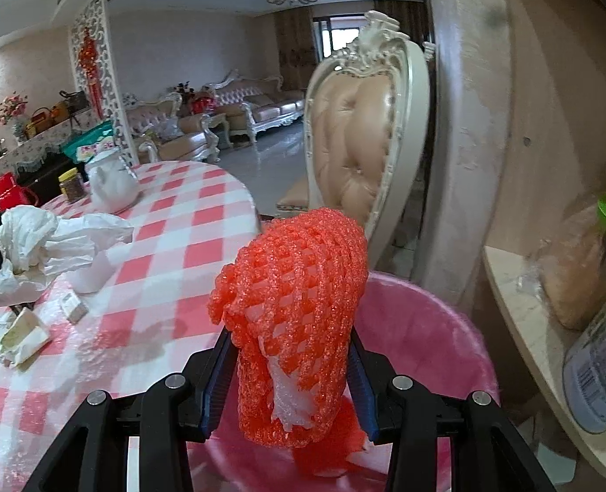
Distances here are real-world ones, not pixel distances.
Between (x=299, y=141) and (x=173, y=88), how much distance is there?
2.10 meters

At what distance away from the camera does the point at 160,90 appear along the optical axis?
9.847 ft

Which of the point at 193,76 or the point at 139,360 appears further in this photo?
the point at 193,76

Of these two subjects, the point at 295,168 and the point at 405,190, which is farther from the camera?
the point at 295,168

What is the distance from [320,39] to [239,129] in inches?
110.19

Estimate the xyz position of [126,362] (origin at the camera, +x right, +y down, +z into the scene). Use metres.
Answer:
(-0.179, 0.116, 0.215)

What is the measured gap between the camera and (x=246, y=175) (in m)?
2.88

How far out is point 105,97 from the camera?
1.82 metres

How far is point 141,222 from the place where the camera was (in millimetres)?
466

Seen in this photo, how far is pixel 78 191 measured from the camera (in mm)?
684

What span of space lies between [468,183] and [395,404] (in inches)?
11.79

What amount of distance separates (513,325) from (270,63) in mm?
6105

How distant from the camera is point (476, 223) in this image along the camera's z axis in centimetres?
29.6

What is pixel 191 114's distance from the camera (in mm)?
3294

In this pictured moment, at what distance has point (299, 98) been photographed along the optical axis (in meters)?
4.75

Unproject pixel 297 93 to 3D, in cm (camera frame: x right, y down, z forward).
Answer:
(-7.3, -311.2, 490.7)

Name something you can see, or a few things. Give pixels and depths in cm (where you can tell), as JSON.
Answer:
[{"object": "orange foam net", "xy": [294, 325]}, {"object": "pink-lined bin", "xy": [441, 325], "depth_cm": 23.3}]

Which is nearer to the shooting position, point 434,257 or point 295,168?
point 434,257
